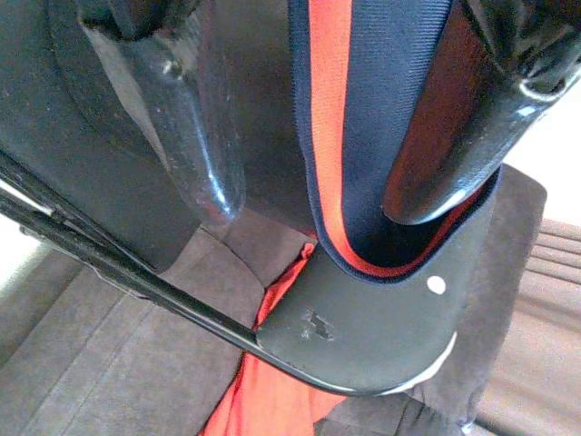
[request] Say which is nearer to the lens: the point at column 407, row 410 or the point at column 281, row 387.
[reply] The point at column 281, row 387 is closest.
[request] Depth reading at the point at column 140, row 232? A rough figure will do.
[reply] The depth is 405mm.
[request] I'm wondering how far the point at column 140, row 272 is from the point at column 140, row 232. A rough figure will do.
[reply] Just about 110mm.
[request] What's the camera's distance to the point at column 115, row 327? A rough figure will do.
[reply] I'd say 444mm.
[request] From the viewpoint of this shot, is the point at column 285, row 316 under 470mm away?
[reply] Yep
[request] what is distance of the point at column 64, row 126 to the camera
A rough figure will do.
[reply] 288mm or so.
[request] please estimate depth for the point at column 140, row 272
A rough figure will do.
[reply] The point at column 140, row 272 sits about 307mm away.
